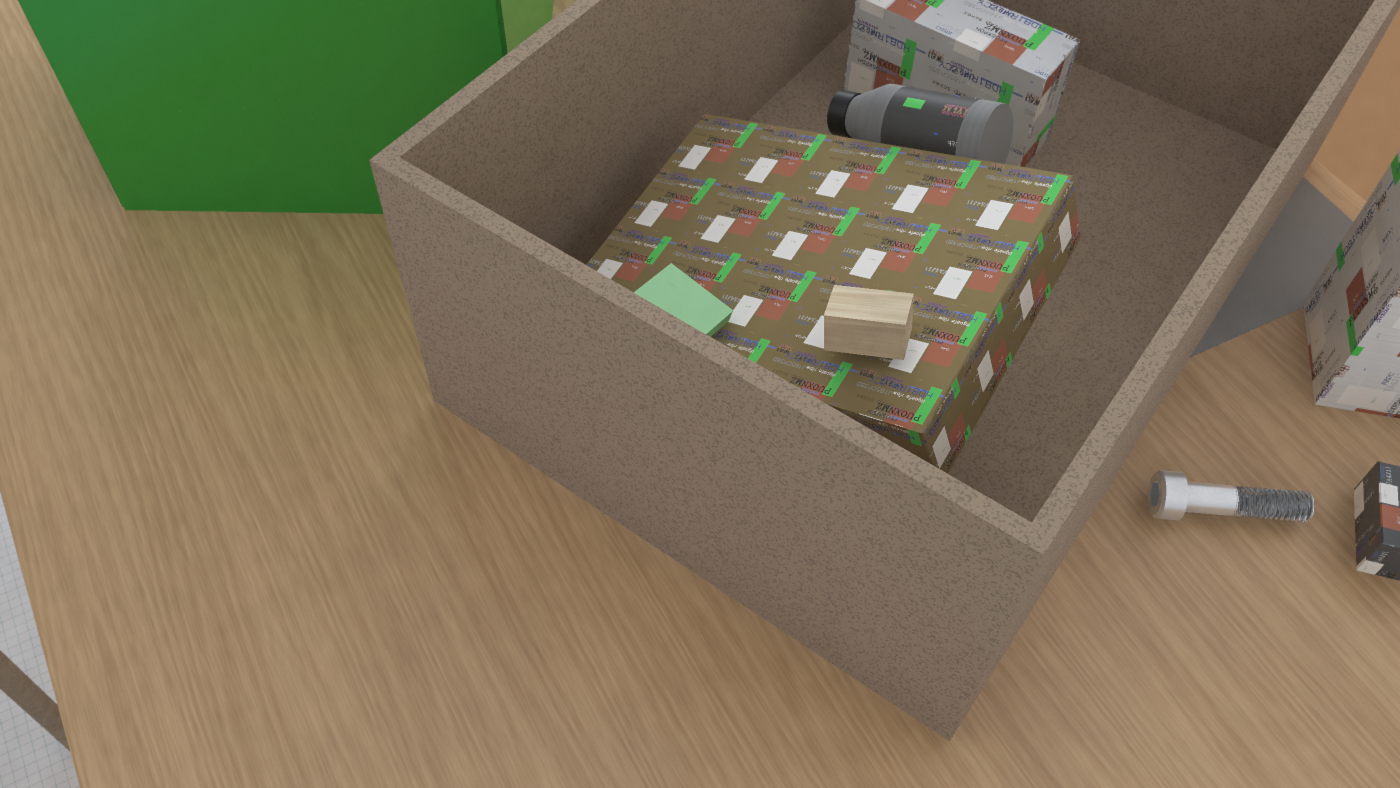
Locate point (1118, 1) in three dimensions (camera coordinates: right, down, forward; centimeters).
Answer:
(33.8, -31.7, 99.1)

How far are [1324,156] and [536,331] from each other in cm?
110.7

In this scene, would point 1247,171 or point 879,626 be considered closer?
point 879,626

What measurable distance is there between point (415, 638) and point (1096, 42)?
28.73 inches

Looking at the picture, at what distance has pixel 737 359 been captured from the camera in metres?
0.582

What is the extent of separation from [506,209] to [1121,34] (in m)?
0.555

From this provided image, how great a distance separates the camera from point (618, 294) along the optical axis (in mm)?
605

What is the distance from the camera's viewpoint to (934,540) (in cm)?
56.8

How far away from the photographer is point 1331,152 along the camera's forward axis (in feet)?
4.555

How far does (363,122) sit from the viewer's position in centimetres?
86.4

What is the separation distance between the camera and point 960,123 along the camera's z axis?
750 millimetres

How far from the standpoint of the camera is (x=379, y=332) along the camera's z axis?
2.851 feet

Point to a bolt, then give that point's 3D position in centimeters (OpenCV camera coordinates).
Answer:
(1224, 499), at (33.0, 6.6, 77.2)

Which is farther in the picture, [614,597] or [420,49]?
[420,49]

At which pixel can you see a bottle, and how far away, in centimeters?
(924, 121), 76.3 centimeters

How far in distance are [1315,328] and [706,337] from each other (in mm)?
514

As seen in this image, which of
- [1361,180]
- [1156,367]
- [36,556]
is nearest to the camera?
[1156,367]

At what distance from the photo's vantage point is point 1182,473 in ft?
2.551

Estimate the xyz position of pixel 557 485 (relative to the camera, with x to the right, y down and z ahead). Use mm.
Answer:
(-92, 59, 797)
